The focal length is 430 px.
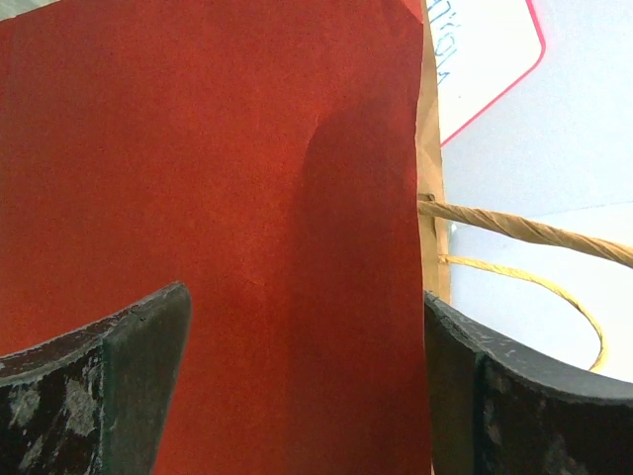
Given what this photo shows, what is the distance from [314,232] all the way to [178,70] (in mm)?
100

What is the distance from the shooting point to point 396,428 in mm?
118

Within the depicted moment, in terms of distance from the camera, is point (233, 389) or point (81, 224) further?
point (81, 224)

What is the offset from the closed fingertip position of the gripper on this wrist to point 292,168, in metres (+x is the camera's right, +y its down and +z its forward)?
(-0.001, -0.042, 0.001)

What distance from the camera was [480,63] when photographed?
0.53 metres

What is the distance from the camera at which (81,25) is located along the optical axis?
0.21m

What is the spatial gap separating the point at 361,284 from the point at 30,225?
165mm

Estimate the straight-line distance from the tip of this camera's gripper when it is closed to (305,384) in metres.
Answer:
0.03

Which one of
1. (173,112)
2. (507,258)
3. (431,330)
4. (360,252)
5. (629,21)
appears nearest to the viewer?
(431,330)

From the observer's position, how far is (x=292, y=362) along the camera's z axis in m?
0.14

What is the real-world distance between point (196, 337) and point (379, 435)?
0.236 ft

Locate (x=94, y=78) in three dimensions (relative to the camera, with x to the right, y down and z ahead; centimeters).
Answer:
(-10.6, -7.6, 20.2)

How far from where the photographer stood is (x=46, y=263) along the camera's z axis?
0.622 ft

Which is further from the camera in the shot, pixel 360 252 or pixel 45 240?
pixel 45 240

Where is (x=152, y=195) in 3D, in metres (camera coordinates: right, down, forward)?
(-0.067, -0.017, 0.173)

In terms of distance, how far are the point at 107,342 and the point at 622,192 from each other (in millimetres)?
953

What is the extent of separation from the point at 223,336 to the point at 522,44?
0.54m

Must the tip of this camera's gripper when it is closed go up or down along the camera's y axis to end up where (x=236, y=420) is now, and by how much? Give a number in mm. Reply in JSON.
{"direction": "down", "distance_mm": 42}

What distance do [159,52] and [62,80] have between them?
0.204 feet

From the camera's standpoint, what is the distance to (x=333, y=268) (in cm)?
13.6

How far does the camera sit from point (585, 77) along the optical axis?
22.82 inches

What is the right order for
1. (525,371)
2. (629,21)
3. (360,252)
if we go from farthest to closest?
1. (629,21)
2. (360,252)
3. (525,371)

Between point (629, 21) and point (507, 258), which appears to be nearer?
point (629, 21)

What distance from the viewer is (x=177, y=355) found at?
13.3cm

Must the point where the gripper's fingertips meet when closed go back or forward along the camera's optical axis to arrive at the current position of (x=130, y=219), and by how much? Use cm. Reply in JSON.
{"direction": "forward", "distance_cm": 2.6}

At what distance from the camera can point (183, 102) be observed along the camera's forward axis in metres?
0.18

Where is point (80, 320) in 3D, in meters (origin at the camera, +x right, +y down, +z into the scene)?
(-0.098, 0.034, 0.176)
